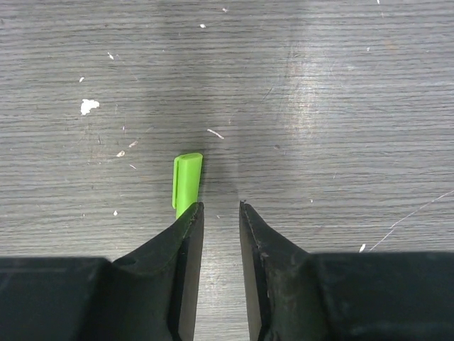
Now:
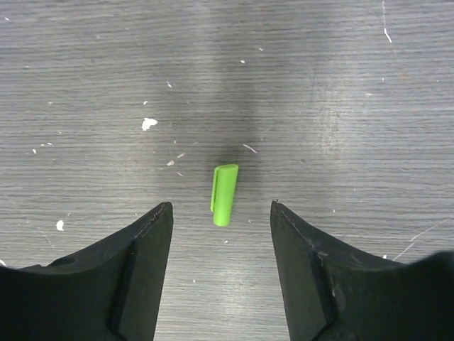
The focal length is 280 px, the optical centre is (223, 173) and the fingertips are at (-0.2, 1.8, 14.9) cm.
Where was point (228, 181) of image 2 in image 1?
[191, 173]
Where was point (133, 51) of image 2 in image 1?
[57, 10]
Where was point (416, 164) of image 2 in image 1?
[400, 147]
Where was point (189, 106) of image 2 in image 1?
[139, 84]
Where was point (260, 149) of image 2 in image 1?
[228, 134]
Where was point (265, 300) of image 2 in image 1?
[239, 298]
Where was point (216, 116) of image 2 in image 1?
[173, 96]
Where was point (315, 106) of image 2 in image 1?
[290, 82]
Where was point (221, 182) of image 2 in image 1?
[182, 175]
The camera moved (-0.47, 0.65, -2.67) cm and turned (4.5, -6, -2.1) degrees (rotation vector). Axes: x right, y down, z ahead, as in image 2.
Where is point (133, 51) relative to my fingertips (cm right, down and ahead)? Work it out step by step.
Same point in image 1: (57, 10)
Lens distortion: small
Corrected for the turn = (57, 10) rotated by (-4.5, 6, 2.1) degrees = (105, 41)
Shift in x = 105 − 133 = -28 px
Pixels from centre = 105 − 223 = -118 px
Depth = (focal length × move right − pixels from centre × move ahead) / shift = (280 × (-0.47) − (-118) × (-2.67)) / (-28) = (-131.6 − 315.06) / (-28) = -446.66 / (-28) = 16.0 cm
Right of the camera = (x − centre x) × depth / focal length = (133 − 223) × 16.0 / 280 = -5.1 cm
Down from the camera = (y − centre y) × depth / focal length = (51 − 173) × 16.0 / 280 = -7.0 cm
Offset = (right, down, depth) − fingertips = (-5.1, -7.0, 16.0) − (-0.2, 1.8, 14.9) = (-4.9, -8.8, 1.1) cm
Between the fingers? no
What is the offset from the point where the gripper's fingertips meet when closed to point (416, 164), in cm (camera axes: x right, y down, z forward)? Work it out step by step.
Same point in image 1: (400, 147)
Lens distortion: small
Corrected for the turn = (400, 147) rotated by (-4.5, 6, 2.1) degrees = (444, 175)
Shift in x = 444 − 416 = 28 px
Pixels from centre = 444 − 223 = 221 px
Depth = (focal length × move right − pixels from centre × move ahead) / shift = (280 × (-0.47) − 221 × (-2.67)) / 28 = (-131.6 − (-590.07)) / 28 = 458.47 / 28 = 16.4 cm
Right of the camera ≈ 11.5 cm
Down from the camera ≈ -0.6 cm
Offset = (right, down, depth) − fingertips = (11.5, -0.6, 16.4) − (-0.2, 1.8, 14.9) = (11.7, -2.4, 1.5) cm
Between the fingers? no
